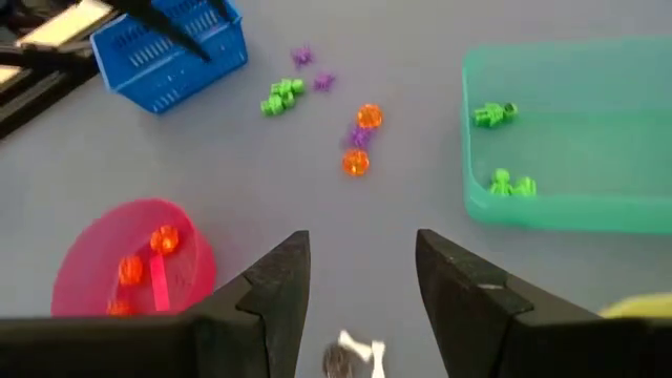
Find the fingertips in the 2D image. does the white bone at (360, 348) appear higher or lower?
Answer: Lower.
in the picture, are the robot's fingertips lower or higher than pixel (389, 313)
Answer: Higher.
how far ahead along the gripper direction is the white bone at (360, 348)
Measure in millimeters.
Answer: Approx. 86 mm.
